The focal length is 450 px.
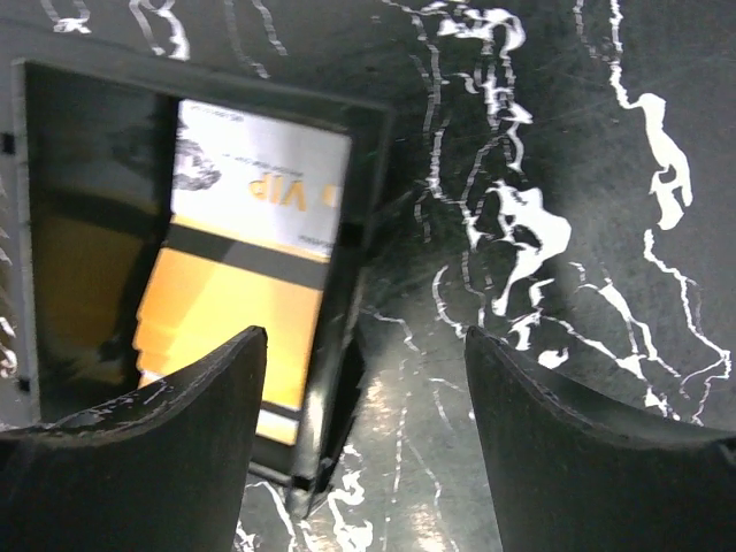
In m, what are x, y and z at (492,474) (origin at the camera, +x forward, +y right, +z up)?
(0.118, 0.032, -0.051)

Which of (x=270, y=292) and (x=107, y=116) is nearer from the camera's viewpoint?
(x=107, y=116)

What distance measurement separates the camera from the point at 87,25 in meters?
0.202

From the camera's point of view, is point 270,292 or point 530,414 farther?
point 270,292

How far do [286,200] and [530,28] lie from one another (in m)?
0.118

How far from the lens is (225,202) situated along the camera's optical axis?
0.204 metres

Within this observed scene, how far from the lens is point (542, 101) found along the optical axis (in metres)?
0.174

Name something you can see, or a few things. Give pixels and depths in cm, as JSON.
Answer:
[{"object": "white card", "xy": [258, 185], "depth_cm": 19.9}]

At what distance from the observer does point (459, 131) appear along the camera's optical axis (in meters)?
0.183

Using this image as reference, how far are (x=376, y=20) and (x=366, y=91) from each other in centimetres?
2.7

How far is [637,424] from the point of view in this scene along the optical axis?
69mm

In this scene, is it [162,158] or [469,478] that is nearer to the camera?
[162,158]

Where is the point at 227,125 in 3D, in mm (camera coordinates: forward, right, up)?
(194, -63, 67)

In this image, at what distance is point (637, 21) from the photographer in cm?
15.9

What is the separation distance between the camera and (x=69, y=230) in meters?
0.161

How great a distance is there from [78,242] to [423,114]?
0.142 meters

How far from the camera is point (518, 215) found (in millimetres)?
188

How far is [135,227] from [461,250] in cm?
14.2
